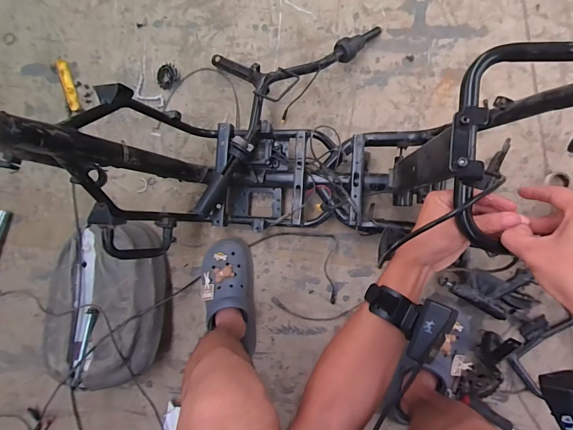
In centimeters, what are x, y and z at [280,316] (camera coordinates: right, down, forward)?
(-1.4, 22.6, 73.8)

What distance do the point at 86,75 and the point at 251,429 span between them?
87.3 centimetres

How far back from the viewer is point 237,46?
2.720 ft

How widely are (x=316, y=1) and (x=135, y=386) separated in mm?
1003

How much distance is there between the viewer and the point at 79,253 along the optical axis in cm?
69.9

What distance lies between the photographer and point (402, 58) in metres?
0.80

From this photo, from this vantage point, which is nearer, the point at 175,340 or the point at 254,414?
the point at 254,414

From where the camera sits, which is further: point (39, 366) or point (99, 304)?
point (39, 366)

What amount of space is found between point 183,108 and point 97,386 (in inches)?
24.98

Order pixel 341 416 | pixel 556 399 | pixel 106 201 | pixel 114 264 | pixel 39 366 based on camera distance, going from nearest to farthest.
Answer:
pixel 556 399 → pixel 341 416 → pixel 106 201 → pixel 114 264 → pixel 39 366

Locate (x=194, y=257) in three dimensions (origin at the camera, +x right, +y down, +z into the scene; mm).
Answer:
(-213, 99, 766)

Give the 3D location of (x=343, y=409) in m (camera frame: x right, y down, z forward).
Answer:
(0.063, 0.213, 0.362)

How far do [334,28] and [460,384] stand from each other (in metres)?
0.86

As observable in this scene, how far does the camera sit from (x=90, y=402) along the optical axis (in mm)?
713

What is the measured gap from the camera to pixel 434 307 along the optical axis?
1.215 ft

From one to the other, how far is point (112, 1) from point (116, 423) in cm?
102.5

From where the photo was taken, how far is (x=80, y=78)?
32.04 inches

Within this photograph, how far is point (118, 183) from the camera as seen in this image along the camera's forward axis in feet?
2.54

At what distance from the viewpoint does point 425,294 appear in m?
0.74

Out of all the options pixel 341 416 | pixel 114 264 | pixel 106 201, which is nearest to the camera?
pixel 341 416

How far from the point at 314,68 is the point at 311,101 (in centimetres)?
8.7

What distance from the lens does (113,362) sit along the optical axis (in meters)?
0.65

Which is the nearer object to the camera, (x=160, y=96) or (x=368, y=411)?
(x=368, y=411)
